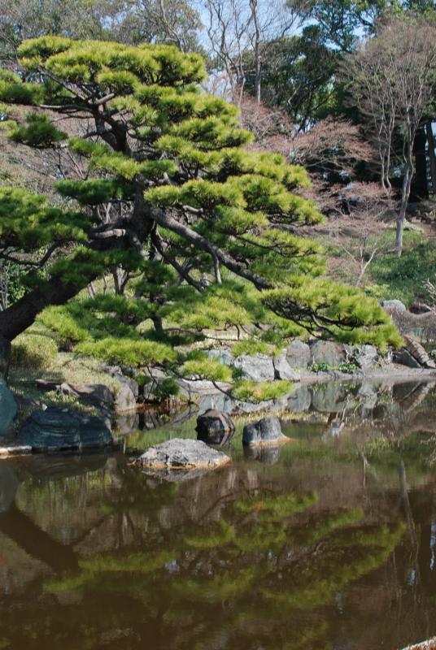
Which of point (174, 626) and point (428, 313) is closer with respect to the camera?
point (174, 626)

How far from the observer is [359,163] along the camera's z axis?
2702 centimetres

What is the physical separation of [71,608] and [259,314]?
2.94 m

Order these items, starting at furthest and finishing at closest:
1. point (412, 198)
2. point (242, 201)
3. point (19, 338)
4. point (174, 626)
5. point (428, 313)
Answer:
1. point (412, 198)
2. point (428, 313)
3. point (19, 338)
4. point (242, 201)
5. point (174, 626)

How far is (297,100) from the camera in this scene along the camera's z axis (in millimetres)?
27344

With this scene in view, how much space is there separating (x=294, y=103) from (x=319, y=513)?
981 inches

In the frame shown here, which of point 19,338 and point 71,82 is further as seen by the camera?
point 19,338

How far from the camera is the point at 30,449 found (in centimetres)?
748

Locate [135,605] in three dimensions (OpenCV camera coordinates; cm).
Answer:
(-48, 165, 374)

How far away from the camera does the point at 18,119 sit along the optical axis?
46.2 ft

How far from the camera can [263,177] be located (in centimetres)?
568

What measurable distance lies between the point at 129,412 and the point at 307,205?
5845 mm

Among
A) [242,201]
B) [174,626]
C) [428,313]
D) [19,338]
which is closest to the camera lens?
[174,626]

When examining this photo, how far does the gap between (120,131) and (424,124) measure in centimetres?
2202

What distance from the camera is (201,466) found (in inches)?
270

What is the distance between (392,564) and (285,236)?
311cm

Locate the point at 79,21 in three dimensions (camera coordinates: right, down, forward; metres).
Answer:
(-4.54, -9.95, 20.89)

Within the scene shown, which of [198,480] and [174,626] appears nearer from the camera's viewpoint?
[174,626]

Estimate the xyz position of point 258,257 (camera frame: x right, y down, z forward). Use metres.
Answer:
(0.40, -0.67, 6.40)

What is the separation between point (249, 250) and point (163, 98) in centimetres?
166

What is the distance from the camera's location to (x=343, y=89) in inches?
985

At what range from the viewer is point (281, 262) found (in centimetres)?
639

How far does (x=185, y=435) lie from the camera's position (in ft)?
28.0
